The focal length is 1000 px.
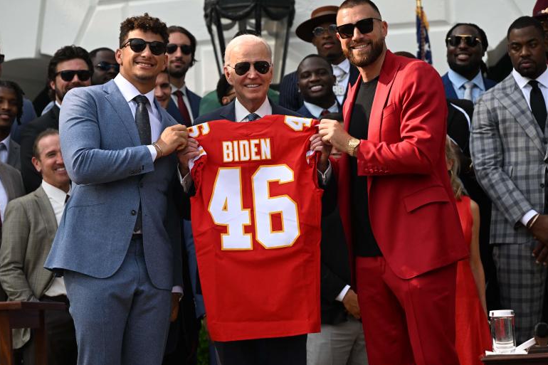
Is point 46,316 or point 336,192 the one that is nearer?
point 336,192

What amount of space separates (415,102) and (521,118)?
197 cm

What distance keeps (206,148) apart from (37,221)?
2.10 metres

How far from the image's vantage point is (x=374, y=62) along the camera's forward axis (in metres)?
5.30

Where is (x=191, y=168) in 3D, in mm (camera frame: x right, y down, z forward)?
(-428, -70, 5143)

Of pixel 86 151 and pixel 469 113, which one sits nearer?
pixel 86 151

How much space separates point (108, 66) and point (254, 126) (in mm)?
2895

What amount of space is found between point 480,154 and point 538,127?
0.43 metres

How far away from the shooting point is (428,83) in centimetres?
514

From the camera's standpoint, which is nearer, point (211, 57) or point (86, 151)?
point (86, 151)

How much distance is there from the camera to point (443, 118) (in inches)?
204

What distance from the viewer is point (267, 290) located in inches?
200

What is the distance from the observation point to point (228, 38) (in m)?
8.59

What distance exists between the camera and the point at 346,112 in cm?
541

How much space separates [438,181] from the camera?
514cm

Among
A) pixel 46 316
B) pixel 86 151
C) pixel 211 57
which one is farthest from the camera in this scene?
pixel 211 57

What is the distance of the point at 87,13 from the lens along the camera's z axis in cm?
1065

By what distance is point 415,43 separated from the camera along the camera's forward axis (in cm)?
989

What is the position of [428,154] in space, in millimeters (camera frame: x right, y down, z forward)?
(776, -143, 4993)

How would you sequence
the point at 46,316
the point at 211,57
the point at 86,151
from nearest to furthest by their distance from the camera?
1. the point at 86,151
2. the point at 46,316
3. the point at 211,57

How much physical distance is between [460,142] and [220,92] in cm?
179

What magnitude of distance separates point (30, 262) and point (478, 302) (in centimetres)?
300

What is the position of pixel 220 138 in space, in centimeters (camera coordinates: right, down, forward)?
(-28, -23, 520)
